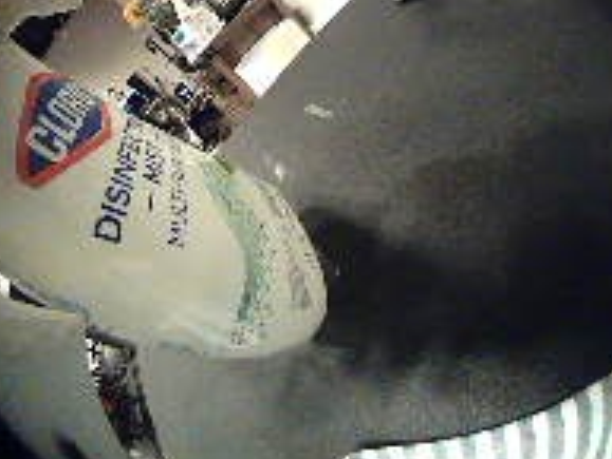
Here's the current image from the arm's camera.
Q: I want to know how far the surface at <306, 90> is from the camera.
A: 23 cm
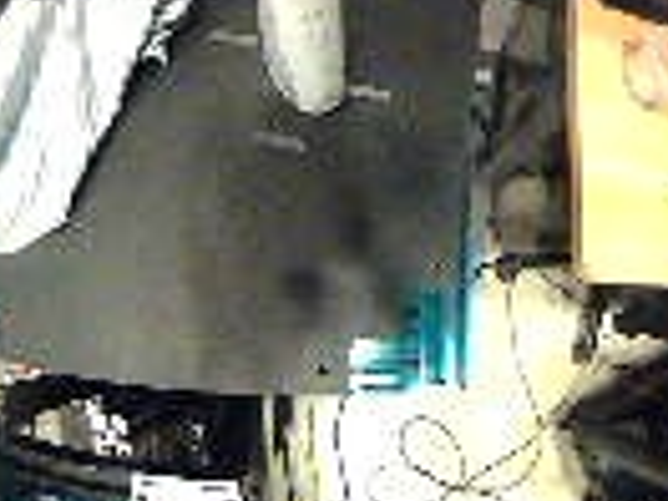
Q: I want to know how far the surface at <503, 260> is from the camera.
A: 102 cm
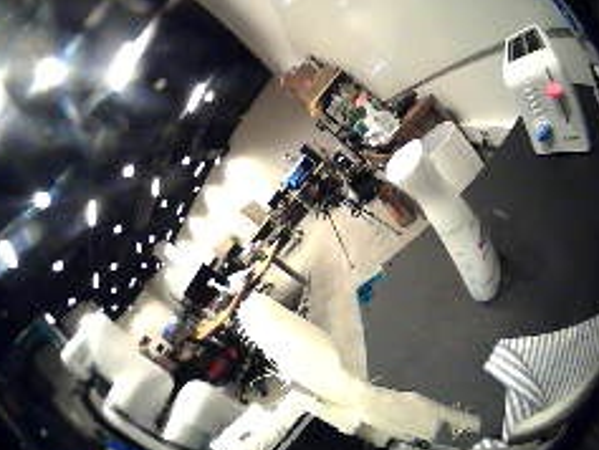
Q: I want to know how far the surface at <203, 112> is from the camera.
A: 399 cm
